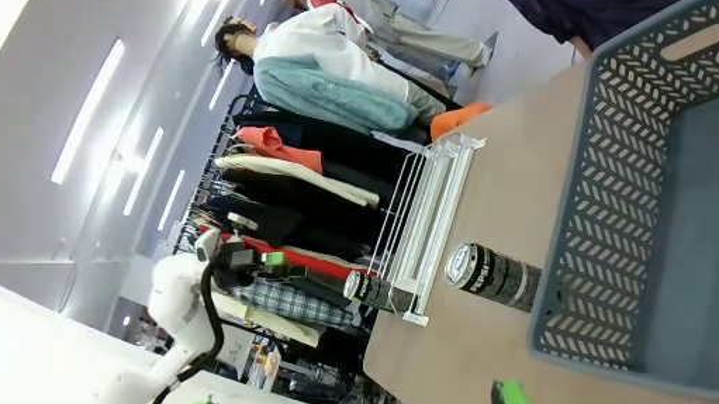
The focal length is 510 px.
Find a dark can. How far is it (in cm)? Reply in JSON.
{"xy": [491, 275], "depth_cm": 55.9}
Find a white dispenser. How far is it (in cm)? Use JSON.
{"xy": [427, 216], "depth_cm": 108.9}
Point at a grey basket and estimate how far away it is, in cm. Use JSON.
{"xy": [622, 187], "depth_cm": 43.6}
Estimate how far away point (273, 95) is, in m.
2.214
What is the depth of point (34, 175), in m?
2.755
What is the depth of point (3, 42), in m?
2.011
